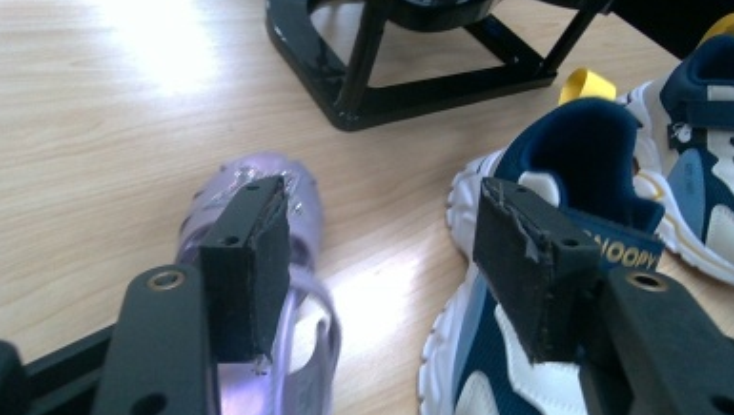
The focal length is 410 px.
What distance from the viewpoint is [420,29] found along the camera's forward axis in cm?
24.4

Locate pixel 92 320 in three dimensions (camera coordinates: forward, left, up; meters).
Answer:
(0.181, 0.125, -0.051)

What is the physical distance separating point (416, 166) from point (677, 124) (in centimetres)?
21.4

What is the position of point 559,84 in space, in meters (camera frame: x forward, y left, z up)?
(0.440, -0.202, 0.129)

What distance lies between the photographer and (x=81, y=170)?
22.5 centimetres

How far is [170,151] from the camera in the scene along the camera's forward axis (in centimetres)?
25.0

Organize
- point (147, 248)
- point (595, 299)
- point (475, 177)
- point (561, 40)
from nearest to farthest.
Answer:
1. point (595, 299)
2. point (147, 248)
3. point (475, 177)
4. point (561, 40)

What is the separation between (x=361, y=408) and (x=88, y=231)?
6.42 inches

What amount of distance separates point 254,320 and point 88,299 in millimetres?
153

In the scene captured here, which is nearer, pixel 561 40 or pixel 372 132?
pixel 372 132

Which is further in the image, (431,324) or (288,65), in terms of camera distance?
(288,65)

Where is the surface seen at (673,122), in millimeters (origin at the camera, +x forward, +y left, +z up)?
(337, -246, 68)

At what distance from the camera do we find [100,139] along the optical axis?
24.1 centimetres

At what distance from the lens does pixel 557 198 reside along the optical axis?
17.8 centimetres

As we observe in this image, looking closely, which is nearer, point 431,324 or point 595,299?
point 595,299

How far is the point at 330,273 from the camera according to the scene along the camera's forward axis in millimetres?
230

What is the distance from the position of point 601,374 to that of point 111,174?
24.8cm

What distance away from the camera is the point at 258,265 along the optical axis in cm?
8.0

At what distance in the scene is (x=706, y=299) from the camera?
30.1cm

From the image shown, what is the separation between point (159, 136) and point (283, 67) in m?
0.120

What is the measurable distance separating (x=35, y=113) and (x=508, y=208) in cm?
27.7

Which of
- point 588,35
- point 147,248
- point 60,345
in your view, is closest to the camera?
point 60,345

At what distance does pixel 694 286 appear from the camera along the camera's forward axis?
30.6 cm
